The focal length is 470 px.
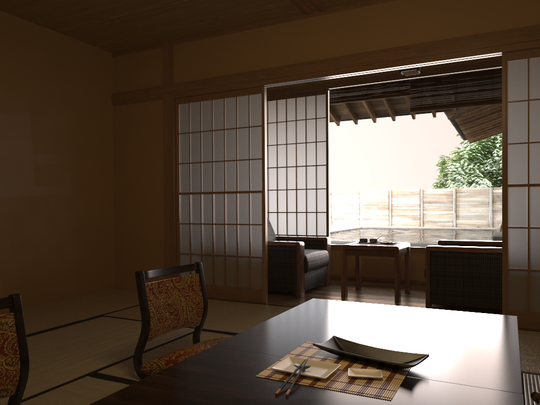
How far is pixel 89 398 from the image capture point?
2105 millimetres

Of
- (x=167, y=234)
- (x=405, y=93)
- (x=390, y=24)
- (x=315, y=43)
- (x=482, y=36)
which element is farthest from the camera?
(x=405, y=93)

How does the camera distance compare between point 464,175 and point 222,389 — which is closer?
point 222,389

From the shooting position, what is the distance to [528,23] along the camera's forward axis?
3268mm

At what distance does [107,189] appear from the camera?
194 inches

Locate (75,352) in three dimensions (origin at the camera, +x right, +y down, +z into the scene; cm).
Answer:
(-116, 90, 279)

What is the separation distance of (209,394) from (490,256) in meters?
3.07

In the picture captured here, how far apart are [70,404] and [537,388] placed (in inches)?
84.0

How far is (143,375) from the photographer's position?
2.31m

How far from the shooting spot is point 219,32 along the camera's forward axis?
14.4 ft

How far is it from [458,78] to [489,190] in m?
6.11

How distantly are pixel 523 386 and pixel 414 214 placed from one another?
30.2 ft

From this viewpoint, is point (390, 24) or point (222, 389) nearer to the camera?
point (222, 389)

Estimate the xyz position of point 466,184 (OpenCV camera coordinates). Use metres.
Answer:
(6.48, -0.58, 15.52)

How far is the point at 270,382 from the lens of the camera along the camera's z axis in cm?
134

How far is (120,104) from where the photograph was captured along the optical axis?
4955 millimetres

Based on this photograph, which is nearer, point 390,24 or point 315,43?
point 390,24

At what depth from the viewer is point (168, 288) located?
8.22 feet

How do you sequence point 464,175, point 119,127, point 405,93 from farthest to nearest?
point 464,175 → point 405,93 → point 119,127

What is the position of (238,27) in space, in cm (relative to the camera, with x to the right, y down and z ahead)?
(-29, -159, 431)

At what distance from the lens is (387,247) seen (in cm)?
424

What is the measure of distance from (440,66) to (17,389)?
192 inches

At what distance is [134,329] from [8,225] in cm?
156
